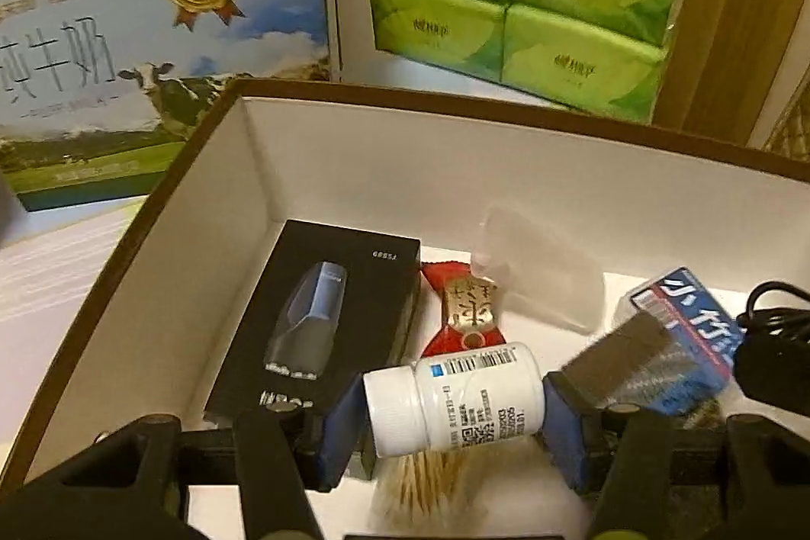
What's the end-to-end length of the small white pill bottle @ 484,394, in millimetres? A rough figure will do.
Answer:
44 millimetres
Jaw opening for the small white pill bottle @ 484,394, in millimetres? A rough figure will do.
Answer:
24 millimetres
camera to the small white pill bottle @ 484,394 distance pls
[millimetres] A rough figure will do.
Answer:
139 millimetres
